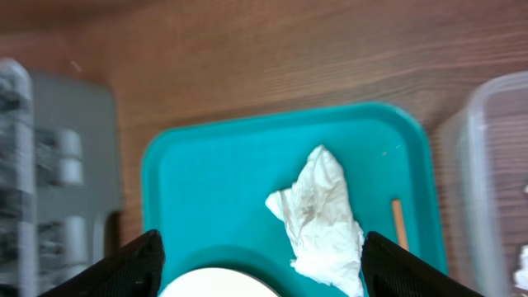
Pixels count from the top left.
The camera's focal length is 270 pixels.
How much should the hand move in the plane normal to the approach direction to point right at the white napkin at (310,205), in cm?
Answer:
4.6 cm right, 8.4 cm down.
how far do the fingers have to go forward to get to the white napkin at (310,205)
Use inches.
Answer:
Roughly 5.3 in.
